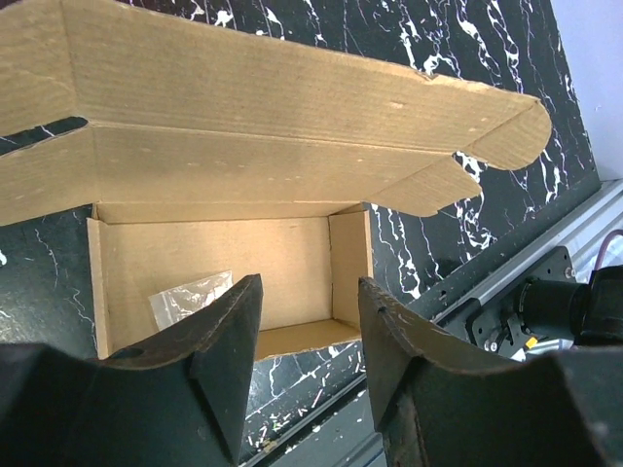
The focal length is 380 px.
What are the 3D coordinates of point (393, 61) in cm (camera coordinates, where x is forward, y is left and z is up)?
(36.8, -7.9, 17.1)

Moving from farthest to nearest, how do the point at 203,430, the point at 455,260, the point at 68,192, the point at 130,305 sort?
the point at 455,260 → the point at 130,305 → the point at 68,192 → the point at 203,430

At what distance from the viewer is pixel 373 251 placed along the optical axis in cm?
35.0

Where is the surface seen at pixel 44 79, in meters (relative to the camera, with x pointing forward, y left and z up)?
(0.100, 0.072, 0.042)

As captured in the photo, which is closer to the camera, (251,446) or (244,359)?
(244,359)

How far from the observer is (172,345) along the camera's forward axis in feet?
0.262

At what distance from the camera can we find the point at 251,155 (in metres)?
0.171

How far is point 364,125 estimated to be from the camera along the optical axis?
0.522ft

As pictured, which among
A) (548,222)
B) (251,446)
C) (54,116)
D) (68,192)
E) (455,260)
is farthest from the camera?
(548,222)

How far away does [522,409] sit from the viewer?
40 millimetres

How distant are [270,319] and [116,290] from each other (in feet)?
0.369

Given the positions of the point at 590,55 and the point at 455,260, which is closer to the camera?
the point at 455,260

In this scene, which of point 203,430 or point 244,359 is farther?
point 244,359

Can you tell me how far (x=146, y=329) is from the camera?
0.256 m

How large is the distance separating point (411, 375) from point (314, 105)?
102 millimetres

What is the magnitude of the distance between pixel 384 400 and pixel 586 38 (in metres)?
0.645

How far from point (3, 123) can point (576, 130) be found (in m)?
0.622

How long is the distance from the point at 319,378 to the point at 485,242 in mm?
241

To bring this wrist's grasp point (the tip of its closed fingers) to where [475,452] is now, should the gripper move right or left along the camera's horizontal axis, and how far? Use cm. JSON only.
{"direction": "right", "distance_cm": 2.4}

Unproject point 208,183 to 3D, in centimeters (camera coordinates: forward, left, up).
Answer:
(19.9, 5.5, 2.8)

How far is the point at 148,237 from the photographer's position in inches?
10.19

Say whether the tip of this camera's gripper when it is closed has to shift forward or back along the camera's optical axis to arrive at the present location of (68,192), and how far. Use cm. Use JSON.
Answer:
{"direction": "forward", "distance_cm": 2.1}

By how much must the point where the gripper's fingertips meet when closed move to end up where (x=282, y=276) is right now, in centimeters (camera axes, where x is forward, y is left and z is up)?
(15.6, 2.2, -1.3)

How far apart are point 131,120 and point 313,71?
0.210 ft

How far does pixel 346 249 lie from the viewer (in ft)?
1.004

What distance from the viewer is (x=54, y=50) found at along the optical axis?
0.308ft

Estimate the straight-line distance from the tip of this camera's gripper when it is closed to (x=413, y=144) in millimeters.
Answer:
90
